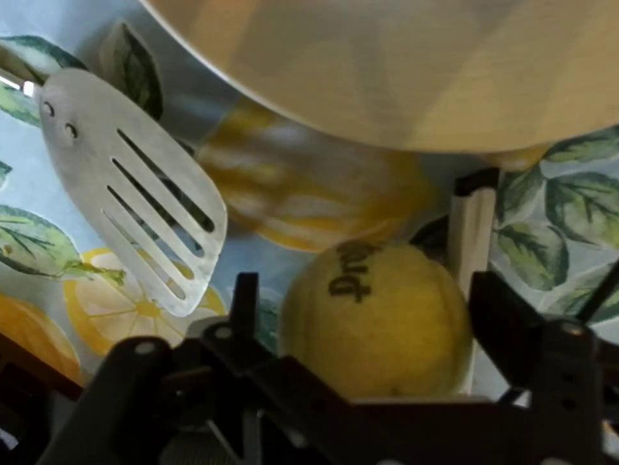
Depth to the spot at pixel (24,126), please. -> About 178 mm
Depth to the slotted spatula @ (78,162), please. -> About 175 mm
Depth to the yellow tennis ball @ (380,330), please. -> About 141 mm
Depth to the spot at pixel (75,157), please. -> About 175 mm
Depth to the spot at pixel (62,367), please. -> About 243 mm
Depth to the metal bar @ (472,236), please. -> About 177 mm
